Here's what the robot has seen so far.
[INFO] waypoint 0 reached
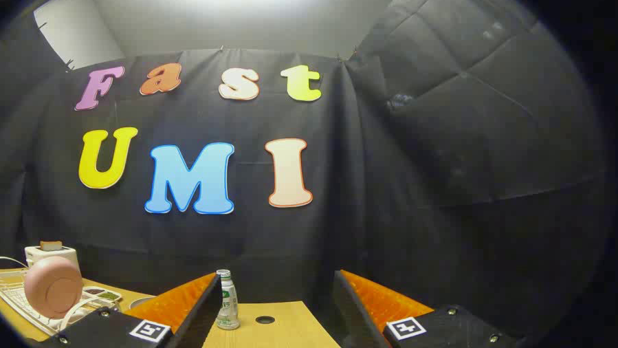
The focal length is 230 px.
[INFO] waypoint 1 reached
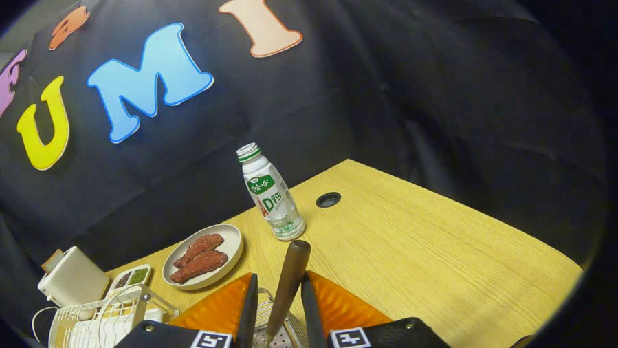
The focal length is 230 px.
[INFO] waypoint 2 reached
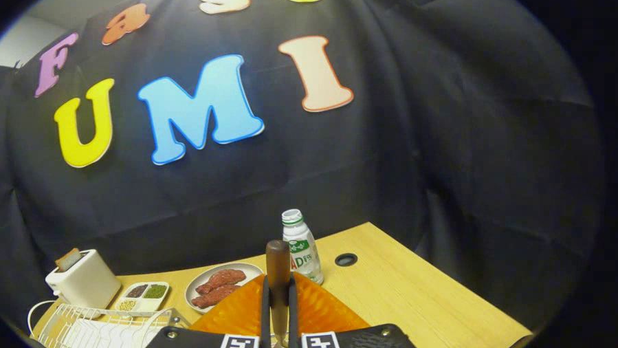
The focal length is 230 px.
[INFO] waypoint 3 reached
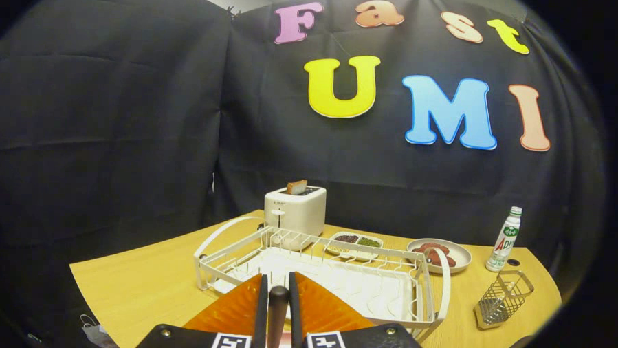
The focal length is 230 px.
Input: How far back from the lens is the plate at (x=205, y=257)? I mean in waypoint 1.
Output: 0.384 m
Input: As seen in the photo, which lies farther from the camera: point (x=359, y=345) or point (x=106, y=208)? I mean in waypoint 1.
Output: Point (x=106, y=208)
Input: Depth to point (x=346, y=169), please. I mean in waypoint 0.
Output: 0.919 m
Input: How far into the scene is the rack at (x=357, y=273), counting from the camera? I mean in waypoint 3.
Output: 0.456 m
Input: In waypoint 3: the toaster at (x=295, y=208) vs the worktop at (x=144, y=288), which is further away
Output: The toaster
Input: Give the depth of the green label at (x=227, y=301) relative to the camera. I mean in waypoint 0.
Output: 0.439 m
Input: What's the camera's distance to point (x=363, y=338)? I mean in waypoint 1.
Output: 0.060 m
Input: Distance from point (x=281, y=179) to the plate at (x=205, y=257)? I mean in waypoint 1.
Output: 0.236 m
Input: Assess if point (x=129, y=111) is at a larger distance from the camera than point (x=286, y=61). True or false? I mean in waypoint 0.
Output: False
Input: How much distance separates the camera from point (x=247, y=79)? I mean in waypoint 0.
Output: 1.004 m
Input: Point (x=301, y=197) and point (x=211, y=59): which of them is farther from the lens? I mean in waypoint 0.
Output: Point (x=211, y=59)
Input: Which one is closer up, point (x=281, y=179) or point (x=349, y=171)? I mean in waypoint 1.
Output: Point (x=281, y=179)
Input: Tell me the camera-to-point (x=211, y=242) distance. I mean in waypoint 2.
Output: 0.631 m
